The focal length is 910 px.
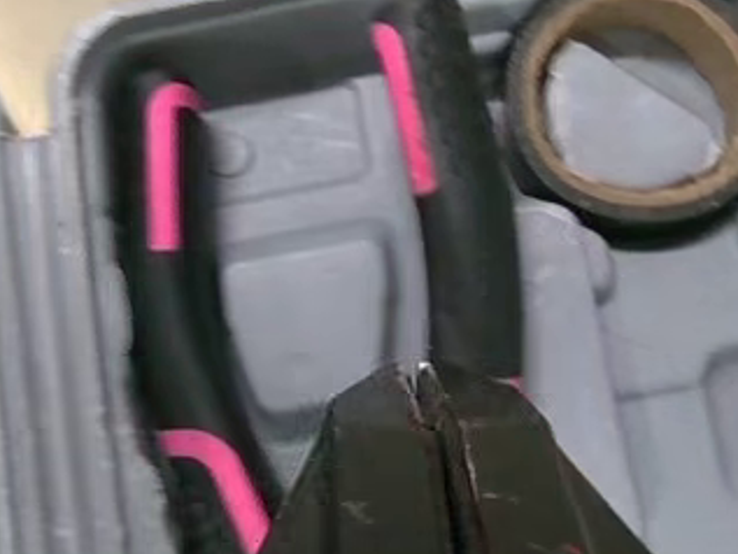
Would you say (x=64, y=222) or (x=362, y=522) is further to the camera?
(x=64, y=222)

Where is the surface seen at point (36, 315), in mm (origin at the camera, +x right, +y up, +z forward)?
(-52, -6, 139)

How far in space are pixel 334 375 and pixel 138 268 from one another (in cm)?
3.5

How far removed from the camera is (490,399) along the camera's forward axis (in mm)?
80

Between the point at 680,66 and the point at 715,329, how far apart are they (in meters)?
0.043

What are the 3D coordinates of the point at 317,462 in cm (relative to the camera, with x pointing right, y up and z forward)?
(-0.4, -1.5, 7.4)

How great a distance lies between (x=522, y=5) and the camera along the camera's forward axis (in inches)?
5.88

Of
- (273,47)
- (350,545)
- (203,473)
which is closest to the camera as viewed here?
(350,545)

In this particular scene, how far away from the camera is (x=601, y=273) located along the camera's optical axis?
14.2 cm

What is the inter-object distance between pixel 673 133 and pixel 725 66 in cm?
1.4

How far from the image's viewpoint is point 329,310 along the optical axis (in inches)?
5.75

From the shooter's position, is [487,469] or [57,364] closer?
[487,469]

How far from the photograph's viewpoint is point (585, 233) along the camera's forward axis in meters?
0.143

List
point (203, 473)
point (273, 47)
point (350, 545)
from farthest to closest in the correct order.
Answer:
point (273, 47), point (203, 473), point (350, 545)

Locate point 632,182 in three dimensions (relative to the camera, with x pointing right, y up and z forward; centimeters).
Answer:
(4.1, 1.5, 14.6)

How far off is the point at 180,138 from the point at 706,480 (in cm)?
9.6

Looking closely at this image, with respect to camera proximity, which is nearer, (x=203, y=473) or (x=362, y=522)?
(x=362, y=522)

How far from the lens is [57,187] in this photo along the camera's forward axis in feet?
0.469

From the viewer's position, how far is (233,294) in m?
0.147

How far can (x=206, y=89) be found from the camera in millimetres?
153

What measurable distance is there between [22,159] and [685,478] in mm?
113

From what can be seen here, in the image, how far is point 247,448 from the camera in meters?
0.135
